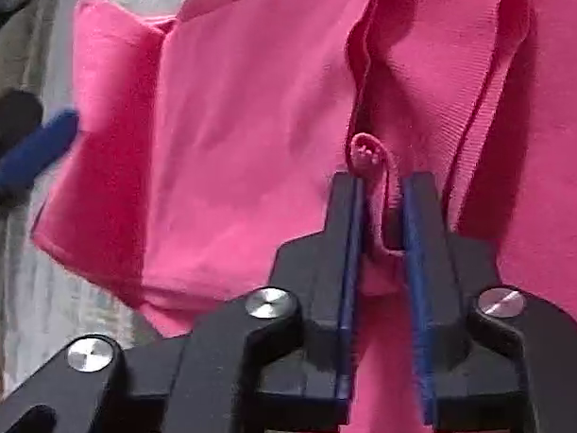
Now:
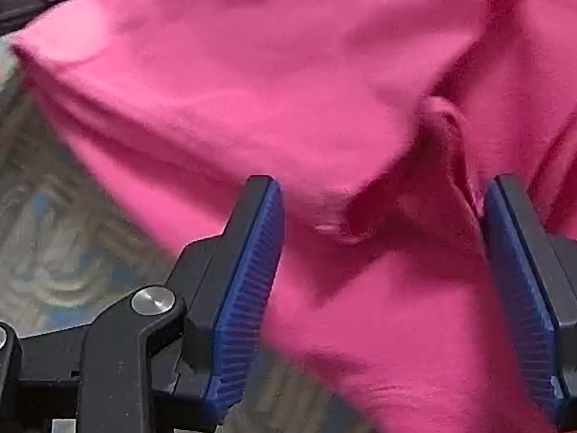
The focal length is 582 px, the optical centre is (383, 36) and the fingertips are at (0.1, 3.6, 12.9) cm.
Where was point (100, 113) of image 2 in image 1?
[158, 293]
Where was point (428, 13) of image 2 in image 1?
[321, 97]
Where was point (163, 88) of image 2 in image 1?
[187, 249]
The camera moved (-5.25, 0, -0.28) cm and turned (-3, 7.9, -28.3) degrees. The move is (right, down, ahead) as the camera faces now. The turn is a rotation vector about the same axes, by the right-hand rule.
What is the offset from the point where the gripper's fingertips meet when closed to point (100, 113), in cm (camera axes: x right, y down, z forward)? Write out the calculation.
Match in image 1: (158, 293)
Lens distortion: too large to triangulate
Depth ≈ 20.8 cm
Right of the camera ≈ -11.1 cm
Down from the camera ≈ 3.0 cm
From the fingertips = (right, down, depth) − fingertips = (-11.1, 3.0, 20.8) − (0.1, 3.6, 12.9) = (-11.2, -0.6, 7.9) cm
Between the fingers? no
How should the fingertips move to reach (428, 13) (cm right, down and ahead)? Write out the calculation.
Match in image 1: (321, 97)
Lens distortion: small
With the camera's turn undone = (321, 97) rotated by (3, -7.9, 28.3) degrees = (227, 11)
Shift in x = 227 − 428 = -201 px
Pixels from centre = 227 − 383 = -156 px
Depth = (focal length × move right − pixels from centre × move ahead) ÷ shift = (582 × (-5.25) − (-156) × (-0.28)) ÷ (-201) = (-3055.5 − 43.68) ÷ (-201) = -3099.18 ÷ (-201) = 15.4 cm
Right of the camera = (x − centre x) × depth ÷ focal length = (428 − 383) × 15.4 ÷ 582 = 1.2 cm
Down from the camera = (y − centre y) × depth ÷ focal length = (13 − 36) × 15.4 ÷ 582 = -0.6 cm
From the fingertips = (right, down, depth) − fingertips = (1.2, -0.6, 15.4) − (0.1, 3.6, 12.9) = (1.1, -4.2, 2.5) cm
Between the fingers? no
